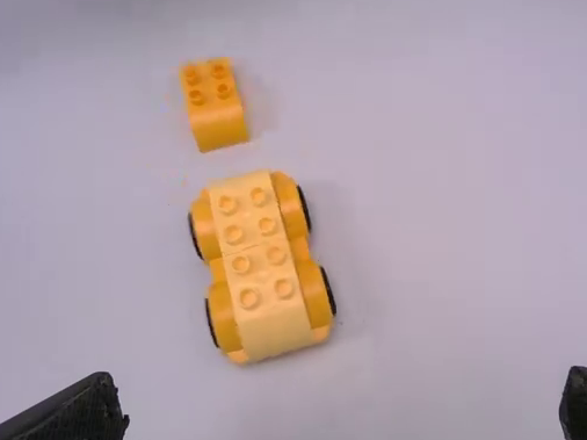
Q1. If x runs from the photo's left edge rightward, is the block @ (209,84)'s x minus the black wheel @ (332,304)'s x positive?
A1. no

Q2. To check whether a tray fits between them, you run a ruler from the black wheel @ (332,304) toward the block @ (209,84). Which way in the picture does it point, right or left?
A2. left

